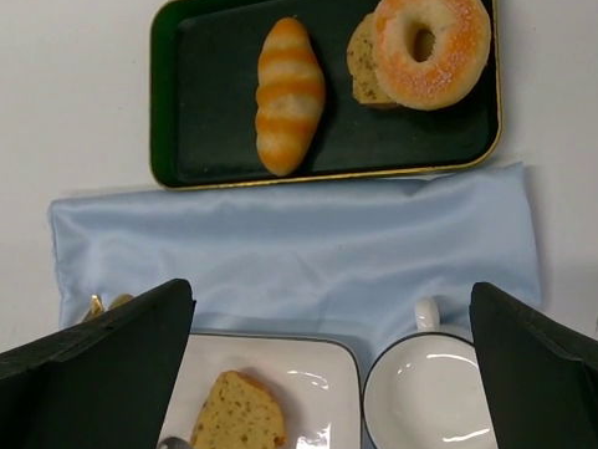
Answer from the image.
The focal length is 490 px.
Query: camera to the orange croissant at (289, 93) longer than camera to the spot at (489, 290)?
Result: yes
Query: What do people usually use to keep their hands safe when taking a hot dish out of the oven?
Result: Oven gloves
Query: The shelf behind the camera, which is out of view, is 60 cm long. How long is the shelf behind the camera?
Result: 60 cm
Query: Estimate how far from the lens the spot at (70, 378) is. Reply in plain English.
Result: The camera depth at the spot at (70, 378) is 9.1 cm.
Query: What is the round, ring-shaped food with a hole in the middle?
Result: A doughnut
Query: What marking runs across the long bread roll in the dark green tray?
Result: Darker and lighter bands
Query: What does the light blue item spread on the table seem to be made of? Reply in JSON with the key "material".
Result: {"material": "fabric"}
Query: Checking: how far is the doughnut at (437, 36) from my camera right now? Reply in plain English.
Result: Along the camera's viewing axis, the doughnut at (437, 36) is 32.7 cm out.
